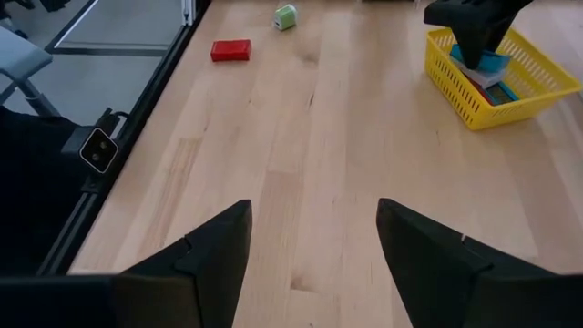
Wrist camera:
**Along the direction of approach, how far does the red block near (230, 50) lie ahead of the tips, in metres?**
0.412 metres

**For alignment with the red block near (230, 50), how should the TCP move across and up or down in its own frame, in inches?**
left by 4.3 inches, up by 2.3 inches

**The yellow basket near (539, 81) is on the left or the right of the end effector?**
right

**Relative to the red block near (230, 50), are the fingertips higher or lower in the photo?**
lower

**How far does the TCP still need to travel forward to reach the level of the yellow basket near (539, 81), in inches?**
11.2 inches

